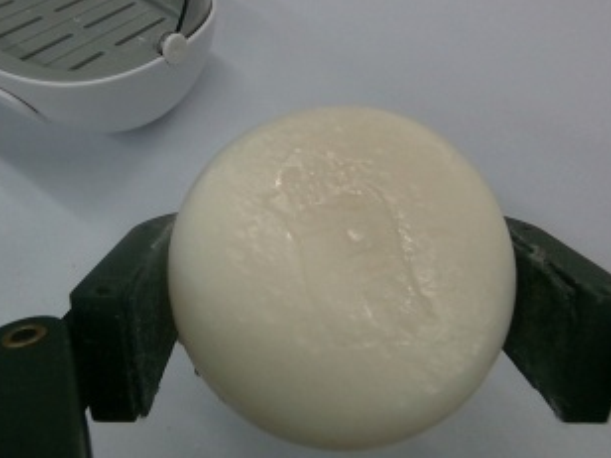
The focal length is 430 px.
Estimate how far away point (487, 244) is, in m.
0.075
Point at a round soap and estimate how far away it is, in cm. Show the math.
Location: (342, 276)
Edges: (172, 307), (511, 250)
Apparent span = sqrt((511 - 172)^2 + (307 - 250)^2) = 344 px
Real span ≈ 6.1 cm
Depth = focal length * real span / apparent span = 430 * 6.1 / 344 = 7.6 cm
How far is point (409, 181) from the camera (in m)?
0.077
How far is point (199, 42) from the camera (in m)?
0.156
